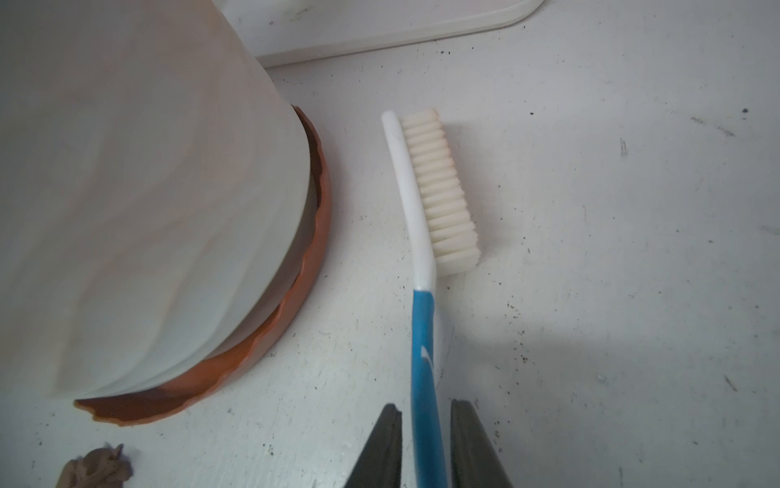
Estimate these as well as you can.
how far left or right do the fingers have to go to be in line with the blue-handled brush
1.4 centimeters right
Tell me whether the jaws would still fall short of the brown saucer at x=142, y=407 once pushed 1 centimeter along their axis. Reply YES or NO.
YES
How far ahead, along the approach direction, is the blue-handled brush from the gripper fingers?
5.1 centimeters
How far up or down in the gripper frame must the TCP shift to be aligned with the blue-handled brush?
3.9 centimeters up
Which way to the brown saucer from the tool tip, left or right?
left
